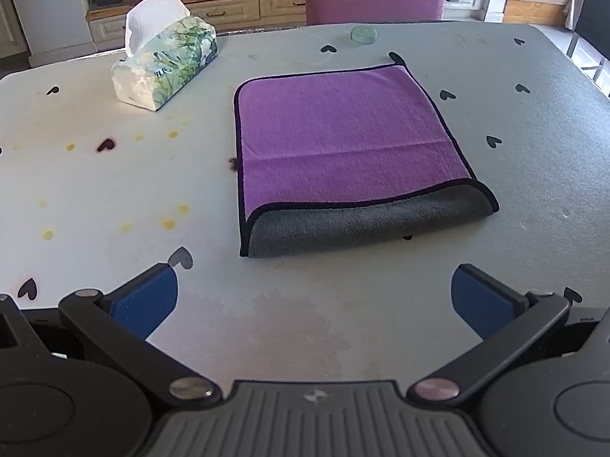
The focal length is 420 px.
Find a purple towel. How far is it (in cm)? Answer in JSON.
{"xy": [343, 132], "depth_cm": 55.5}
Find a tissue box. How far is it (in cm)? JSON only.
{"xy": [164, 68], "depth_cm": 56.4}
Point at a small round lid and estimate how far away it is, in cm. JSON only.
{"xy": [363, 35], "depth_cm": 73.6}
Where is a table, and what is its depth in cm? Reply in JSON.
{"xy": [566, 143], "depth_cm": 56.0}
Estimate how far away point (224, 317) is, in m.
0.38
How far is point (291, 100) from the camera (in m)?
0.60
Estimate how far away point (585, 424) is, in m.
0.04
